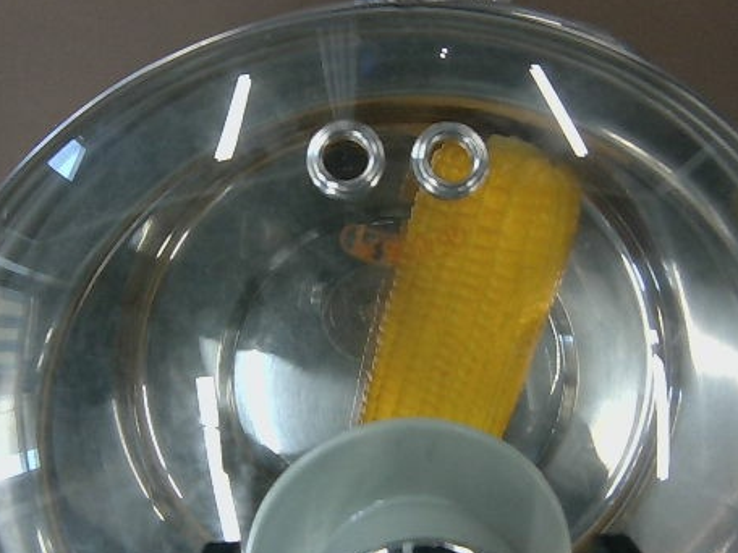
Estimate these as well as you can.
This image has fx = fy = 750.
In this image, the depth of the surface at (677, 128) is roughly 0.180 metres.
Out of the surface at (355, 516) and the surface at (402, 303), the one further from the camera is the surface at (402, 303).
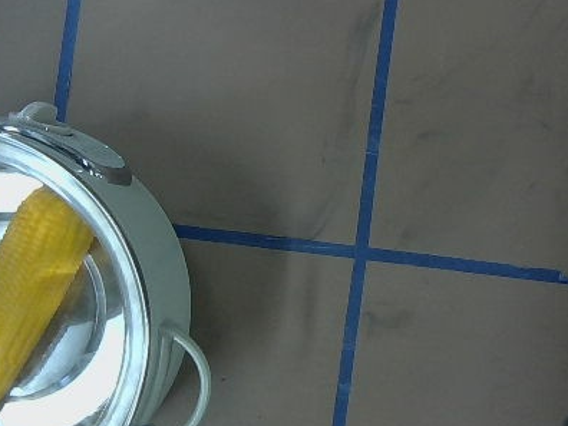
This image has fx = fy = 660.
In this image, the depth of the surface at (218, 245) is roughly 0.512 metres.
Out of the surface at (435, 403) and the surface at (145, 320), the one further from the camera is the surface at (435, 403).
